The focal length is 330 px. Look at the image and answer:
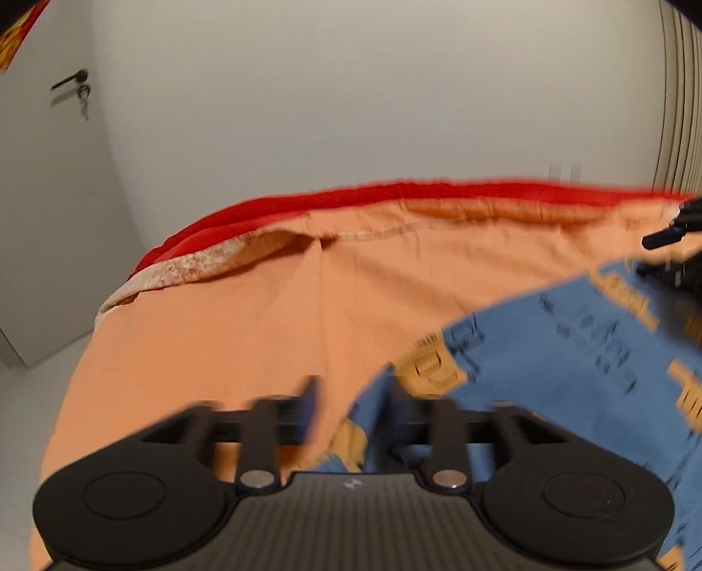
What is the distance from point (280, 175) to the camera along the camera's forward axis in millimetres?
1222

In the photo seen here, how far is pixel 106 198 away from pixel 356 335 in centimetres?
133.2

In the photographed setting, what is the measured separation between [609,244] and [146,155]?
141.9 centimetres

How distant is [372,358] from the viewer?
7.20 inches

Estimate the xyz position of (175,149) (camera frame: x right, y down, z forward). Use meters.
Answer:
(-0.681, -0.535, 1.066)

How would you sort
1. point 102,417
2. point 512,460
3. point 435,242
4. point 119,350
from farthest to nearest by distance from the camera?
1. point 435,242
2. point 119,350
3. point 102,417
4. point 512,460

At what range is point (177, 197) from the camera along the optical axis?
3.870 feet

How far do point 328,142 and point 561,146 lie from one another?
1184 millimetres

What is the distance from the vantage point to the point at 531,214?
33.6 cm

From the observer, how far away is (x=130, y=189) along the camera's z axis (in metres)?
1.104

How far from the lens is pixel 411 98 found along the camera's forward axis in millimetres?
1128

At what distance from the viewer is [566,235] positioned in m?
0.301

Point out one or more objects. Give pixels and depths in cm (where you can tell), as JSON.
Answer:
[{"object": "red blanket", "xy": [395, 195], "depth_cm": 37.4}, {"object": "white wall", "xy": [350, 85], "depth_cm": 106.5}, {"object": "orange bedsheet", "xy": [244, 324], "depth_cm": 20.1}, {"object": "ribbed radiator", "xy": [680, 108]}]

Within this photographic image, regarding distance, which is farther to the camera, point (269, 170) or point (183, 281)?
point (269, 170)

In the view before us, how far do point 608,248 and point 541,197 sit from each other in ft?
0.385

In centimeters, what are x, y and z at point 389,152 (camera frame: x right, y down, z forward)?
(15.5, -53.7, 124.6)

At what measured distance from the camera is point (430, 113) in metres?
1.172

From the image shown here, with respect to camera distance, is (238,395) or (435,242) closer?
(238,395)
